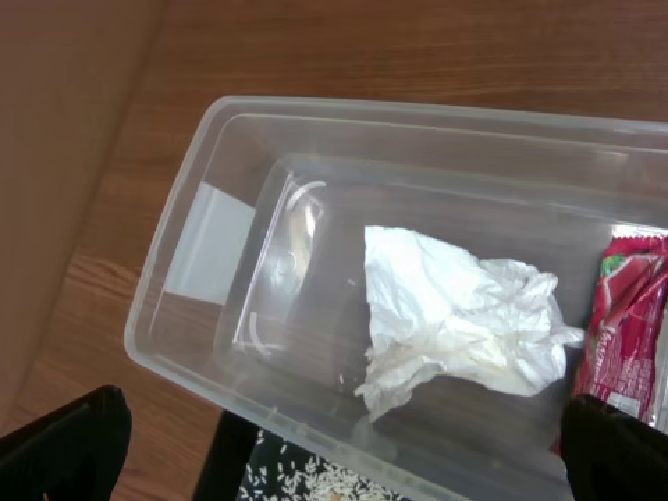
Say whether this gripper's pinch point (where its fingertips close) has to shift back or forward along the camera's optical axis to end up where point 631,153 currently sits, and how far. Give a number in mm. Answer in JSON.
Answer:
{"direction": "forward", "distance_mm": 110}

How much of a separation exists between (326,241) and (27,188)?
330 mm

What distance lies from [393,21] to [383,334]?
0.926 feet

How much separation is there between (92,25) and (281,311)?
38.9cm

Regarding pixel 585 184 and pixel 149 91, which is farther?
pixel 149 91

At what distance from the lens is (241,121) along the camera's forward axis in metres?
0.322

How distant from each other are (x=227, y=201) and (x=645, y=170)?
0.265 meters

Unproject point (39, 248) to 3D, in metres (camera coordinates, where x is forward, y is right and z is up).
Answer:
(0.489, -0.314, 0.002)

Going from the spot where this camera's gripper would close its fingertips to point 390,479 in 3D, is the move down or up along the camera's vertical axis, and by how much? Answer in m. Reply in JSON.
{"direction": "down", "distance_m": 0.069}

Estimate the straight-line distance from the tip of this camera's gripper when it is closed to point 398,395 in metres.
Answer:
0.198

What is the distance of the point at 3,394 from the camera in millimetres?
482

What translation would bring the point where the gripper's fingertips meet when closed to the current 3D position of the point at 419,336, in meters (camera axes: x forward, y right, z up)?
(0.180, 0.050, -0.018)

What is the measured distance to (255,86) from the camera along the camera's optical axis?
45.4cm

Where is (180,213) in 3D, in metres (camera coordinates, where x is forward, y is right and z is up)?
(0.312, -0.105, 0.025)

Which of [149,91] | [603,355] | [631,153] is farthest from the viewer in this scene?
[149,91]

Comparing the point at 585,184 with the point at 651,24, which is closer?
the point at 585,184

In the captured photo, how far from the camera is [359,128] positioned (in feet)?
0.915

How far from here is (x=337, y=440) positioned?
227 mm

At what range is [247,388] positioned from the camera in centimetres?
29.9

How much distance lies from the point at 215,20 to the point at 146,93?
0.377 ft

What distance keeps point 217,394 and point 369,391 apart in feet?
0.294

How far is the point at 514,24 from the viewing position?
34.7 cm

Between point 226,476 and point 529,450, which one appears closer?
point 529,450

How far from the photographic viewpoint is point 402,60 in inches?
15.13

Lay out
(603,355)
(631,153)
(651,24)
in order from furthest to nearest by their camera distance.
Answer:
(651,24)
(603,355)
(631,153)

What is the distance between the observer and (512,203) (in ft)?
0.998

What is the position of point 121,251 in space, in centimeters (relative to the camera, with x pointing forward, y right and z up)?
(47.8, -22.2, -0.1)
